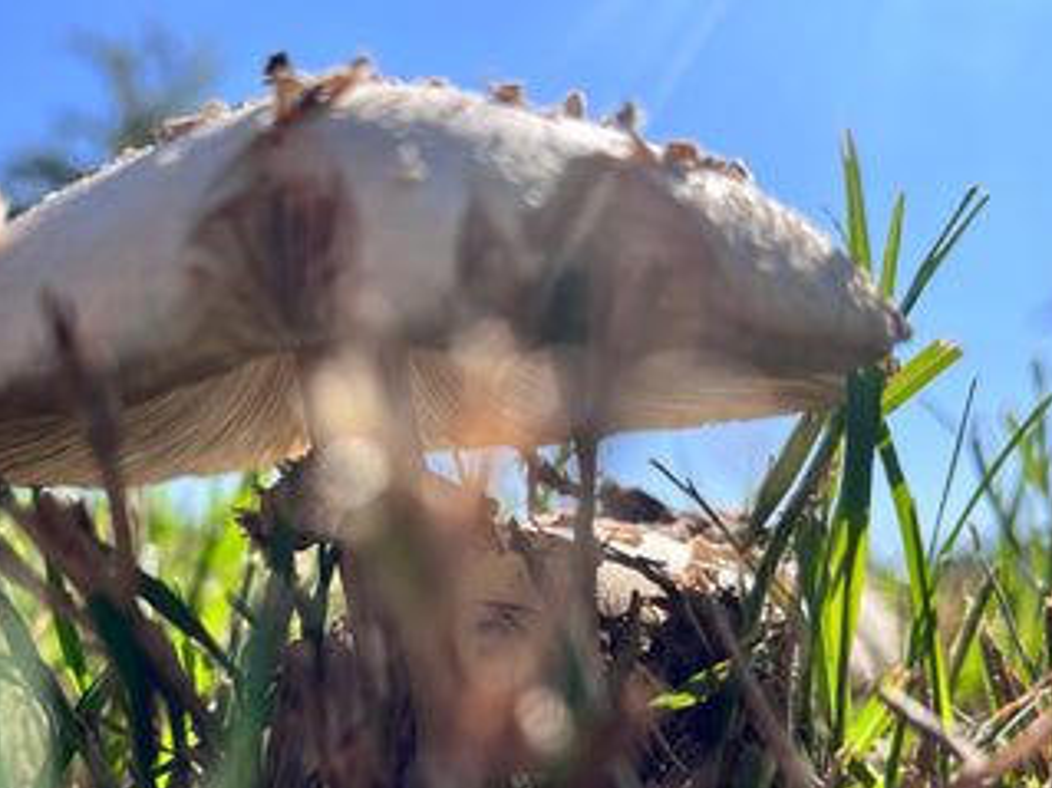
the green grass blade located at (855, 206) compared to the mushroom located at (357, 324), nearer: The mushroom
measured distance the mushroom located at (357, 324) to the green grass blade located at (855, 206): 102mm
